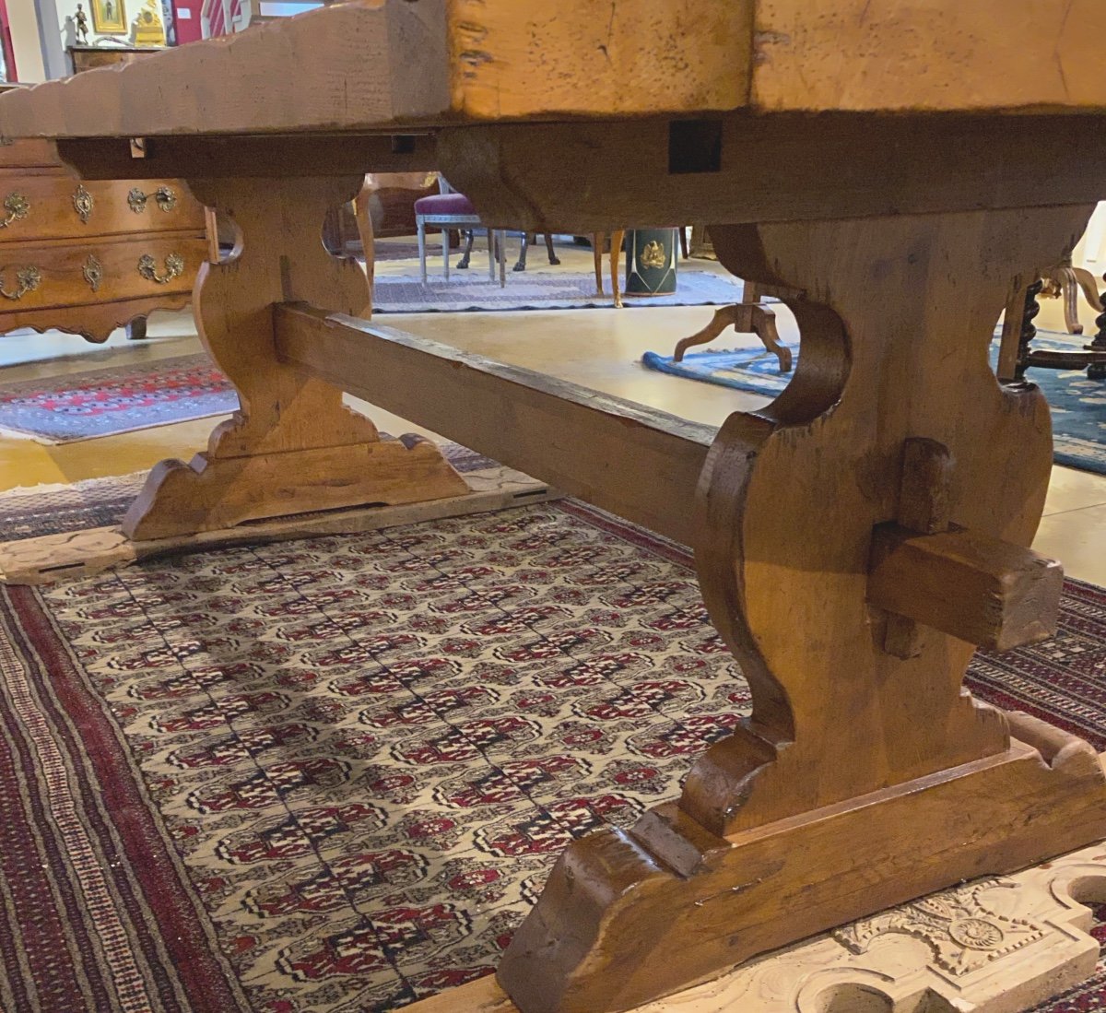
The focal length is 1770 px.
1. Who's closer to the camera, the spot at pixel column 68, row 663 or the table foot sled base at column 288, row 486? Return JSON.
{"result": "spot at pixel column 68, row 663"}
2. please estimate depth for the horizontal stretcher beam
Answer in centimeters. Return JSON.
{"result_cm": 272}
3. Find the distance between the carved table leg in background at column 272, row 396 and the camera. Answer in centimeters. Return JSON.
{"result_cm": 364}
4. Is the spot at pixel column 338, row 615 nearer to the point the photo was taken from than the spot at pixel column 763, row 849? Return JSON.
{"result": false}
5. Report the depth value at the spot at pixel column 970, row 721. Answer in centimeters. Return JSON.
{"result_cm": 239}
